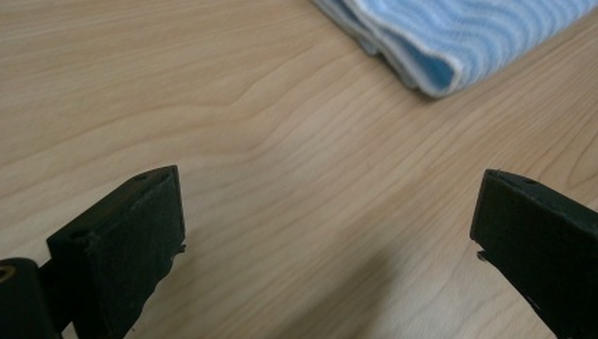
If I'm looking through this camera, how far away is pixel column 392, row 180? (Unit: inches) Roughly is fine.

Estimated at 5 in.

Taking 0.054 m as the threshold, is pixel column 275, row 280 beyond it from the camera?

Yes.

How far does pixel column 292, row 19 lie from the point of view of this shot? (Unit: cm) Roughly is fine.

Roughly 17 cm from the viewpoint.

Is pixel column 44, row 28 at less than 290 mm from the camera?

Yes.

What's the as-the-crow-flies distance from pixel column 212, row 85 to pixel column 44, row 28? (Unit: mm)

Around 80 mm.

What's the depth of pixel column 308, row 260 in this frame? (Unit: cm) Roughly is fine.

It's about 11 cm away.

